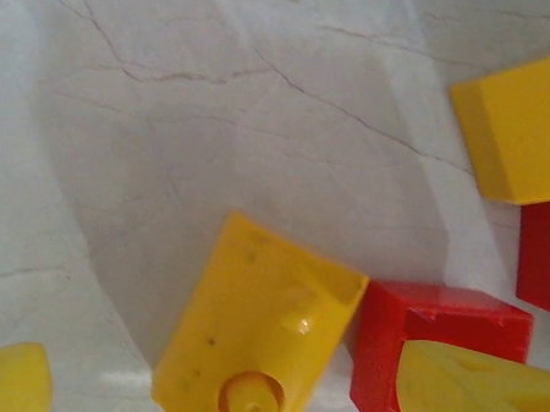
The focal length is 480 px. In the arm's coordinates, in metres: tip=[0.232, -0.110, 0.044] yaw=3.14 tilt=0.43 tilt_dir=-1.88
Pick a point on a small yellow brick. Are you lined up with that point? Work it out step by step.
Small yellow brick: pixel (257, 356)
Where the gripper would land: (222, 365)
Error right in the image ≈ 0.007 m
Error up in the image ≈ 0.002 m
Image right, in the arm's axes = (cos(yaw), sin(yaw)) = (cos(3.14), sin(3.14)) = (-1.000, 0.002)
Image up, in the arm's axes = (-sin(yaw), cos(yaw)) = (-0.002, -1.000)
Move = error right × image right + error up × image up = 0.007 × (-1.000, 0.002) + 0.002 × (-0.002, -1.000) = (-0.007, -0.002) m
Goal = tip + move = (0.232, -0.110) + (-0.007, -0.002) = (0.225, -0.112) m
Length of the move = √((-0.007)² + (-0.002)²) = 0.007 m
Lined up (within 0.02 m)? 0.007 < 0.02, so yes
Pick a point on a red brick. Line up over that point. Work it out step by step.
Red brick: pixel (378, 358)
Where the gripper would land: (222, 365)
Error right in the image ≈ 0.038 m
Error up in the image ≈ -0.006 m
Image right, in the arm's axes = (cos(yaw), sin(yaw)) = (cos(3.14), sin(3.14)) = (-1.000, 0.002)
Image up, in the arm's axes = (-sin(yaw), cos(yaw)) = (-0.002, -1.000)
Move = error right × image right + error up × image up = 0.038 × (-1.000, 0.002) + (-0.006) × (-0.002, -1.000) = (-0.038, 0.006) m
Goal = tip + move = (0.232, -0.110) + (-0.038, 0.006) = (0.194, -0.104) m
Length of the move = √((-0.038)² + 0.006²) = 0.038 m
Already lined up (within 0.02 m)? 0.038 ≥ 0.02, so no
